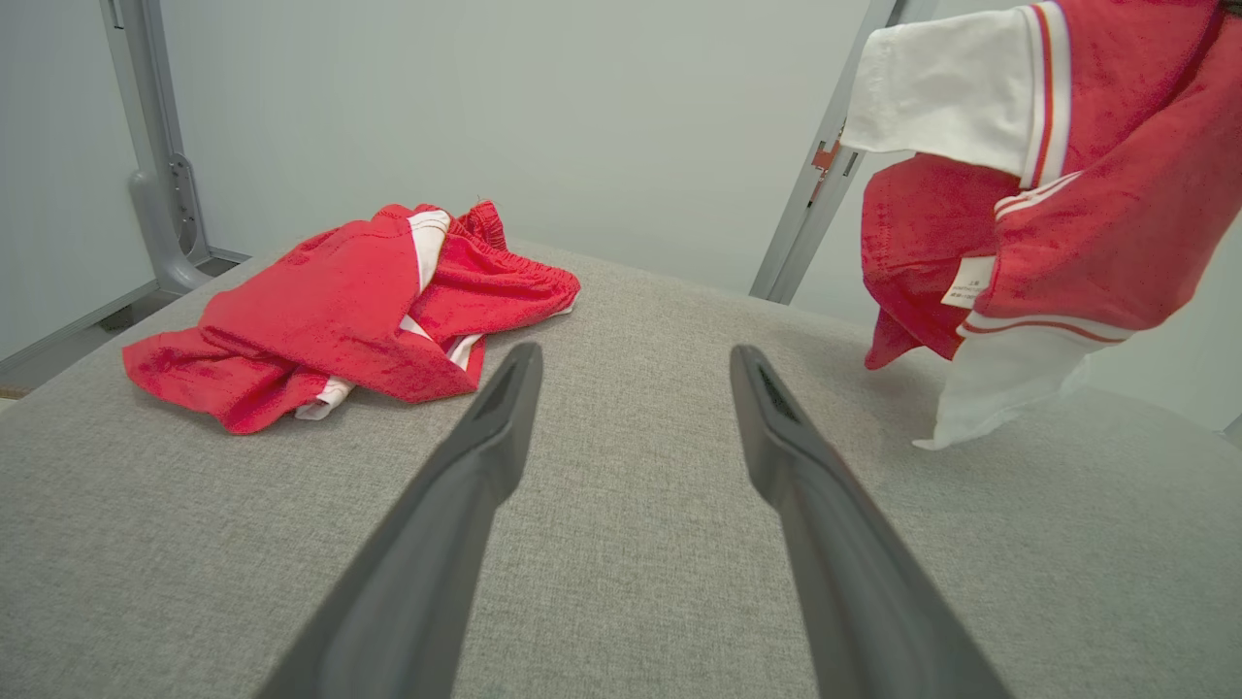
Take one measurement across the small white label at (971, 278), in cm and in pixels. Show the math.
Physical span ≈ 3.0 cm
Opposite edges: (957, 307), (983, 256)
Span in the image = √((983 − 957)² + (307 − 256)²) = 57 px
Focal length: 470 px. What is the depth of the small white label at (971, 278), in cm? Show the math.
Distance from the camera = focal length × physical span / span in the image = 470 × 3.0 / 57 = 24.7 cm
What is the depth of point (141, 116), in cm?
60.9
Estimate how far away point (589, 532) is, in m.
0.21
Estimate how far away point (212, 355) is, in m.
0.23
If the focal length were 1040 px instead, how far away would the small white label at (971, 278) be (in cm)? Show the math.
Distance from the camera = focal length × physical span / span in the image = 1040 × 3.0 / 57 = 54.7 cm
